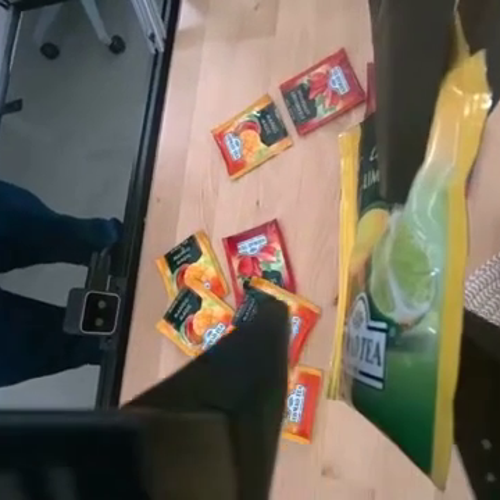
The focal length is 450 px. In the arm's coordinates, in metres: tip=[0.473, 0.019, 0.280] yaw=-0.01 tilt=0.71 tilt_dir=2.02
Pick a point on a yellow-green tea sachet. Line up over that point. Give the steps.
Yellow-green tea sachet: pixel (407, 278)
Spot straight below the gripper: (350, 324)
Error right in the image ≈ 0.018 m
Error up in the image ≈ 0.005 m
Image right, in the arm's axes = (cos(yaw), sin(yaw)) = (cos(-0.01), sin(-0.01)) = (1.000, -0.010)
Image up, in the arm's axes = (-sin(yaw), cos(yaw)) = (0.010, 1.000)
Move = error right · image right + error up · image up = 0.018 · (1.000, -0.010) + 0.005 · (0.010, 1.000) = (0.018, 0.005) m
Goal = tip + move = (0.473, 0.019) + (0.018, 0.005) = (0.491, 0.024) m
Distance to move = √(0.018² + 0.005²) = 0.019 m
Lined up already (within 0.02 m)? 0.019 < 0.02, so yes
